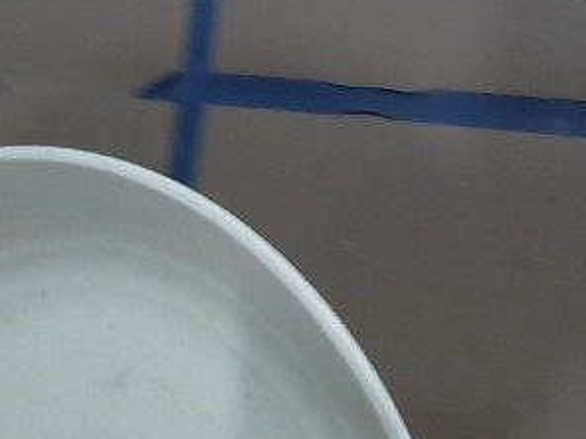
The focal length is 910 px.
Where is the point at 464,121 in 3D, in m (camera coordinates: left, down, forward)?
(-0.047, -0.027, 0.247)

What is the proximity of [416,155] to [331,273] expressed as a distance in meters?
0.041

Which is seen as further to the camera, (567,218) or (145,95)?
(145,95)

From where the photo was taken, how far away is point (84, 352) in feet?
0.674

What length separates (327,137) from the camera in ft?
0.857

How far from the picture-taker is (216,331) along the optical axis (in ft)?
0.632

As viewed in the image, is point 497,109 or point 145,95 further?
point 145,95

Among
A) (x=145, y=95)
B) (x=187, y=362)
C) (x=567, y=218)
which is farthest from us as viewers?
(x=145, y=95)

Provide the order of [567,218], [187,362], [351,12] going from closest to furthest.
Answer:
[187,362], [567,218], [351,12]

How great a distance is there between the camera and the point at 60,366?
20.8 cm

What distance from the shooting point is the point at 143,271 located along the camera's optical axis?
0.654ft

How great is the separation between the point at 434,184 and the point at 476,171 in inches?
0.47

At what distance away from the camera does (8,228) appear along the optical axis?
0.207 meters

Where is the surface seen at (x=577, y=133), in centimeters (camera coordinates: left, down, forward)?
(-7.5, -2.3, 23.5)

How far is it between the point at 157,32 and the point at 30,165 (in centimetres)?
10.6

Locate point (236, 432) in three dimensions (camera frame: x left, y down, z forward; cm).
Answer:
(1.1, 4.3, 18.9)

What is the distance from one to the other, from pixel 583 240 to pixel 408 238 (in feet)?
0.153

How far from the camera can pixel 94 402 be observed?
8.03 inches

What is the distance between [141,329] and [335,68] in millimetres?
102

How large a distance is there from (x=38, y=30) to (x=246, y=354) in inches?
6.51

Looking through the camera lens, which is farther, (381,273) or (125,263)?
(381,273)

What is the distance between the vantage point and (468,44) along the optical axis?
0.248 metres

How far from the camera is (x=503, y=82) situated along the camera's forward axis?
24.3cm
